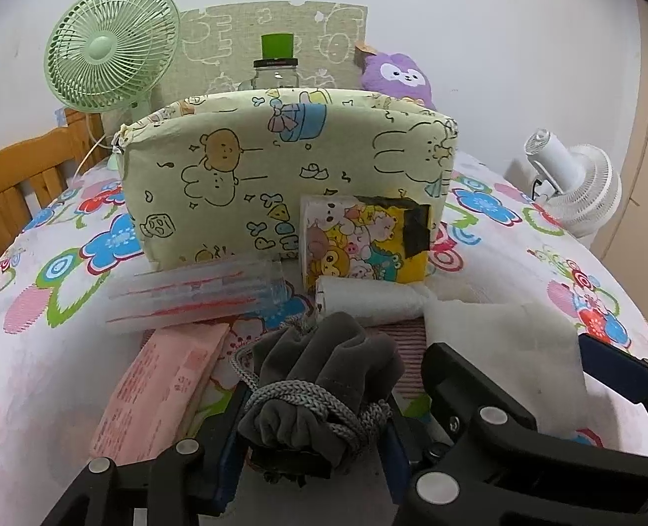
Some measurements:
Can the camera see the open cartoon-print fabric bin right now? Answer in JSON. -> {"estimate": true}
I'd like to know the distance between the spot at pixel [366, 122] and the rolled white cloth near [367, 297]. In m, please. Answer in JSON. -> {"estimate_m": 0.092}
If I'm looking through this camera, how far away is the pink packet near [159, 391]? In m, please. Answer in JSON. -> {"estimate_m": 0.108}
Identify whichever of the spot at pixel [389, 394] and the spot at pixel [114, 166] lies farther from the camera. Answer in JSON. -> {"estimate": "spot at pixel [114, 166]"}
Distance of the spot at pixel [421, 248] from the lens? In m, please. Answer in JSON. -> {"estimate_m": 0.171}
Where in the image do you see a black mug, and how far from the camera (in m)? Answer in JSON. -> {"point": null, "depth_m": null}
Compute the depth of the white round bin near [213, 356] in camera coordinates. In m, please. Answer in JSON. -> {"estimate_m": null}
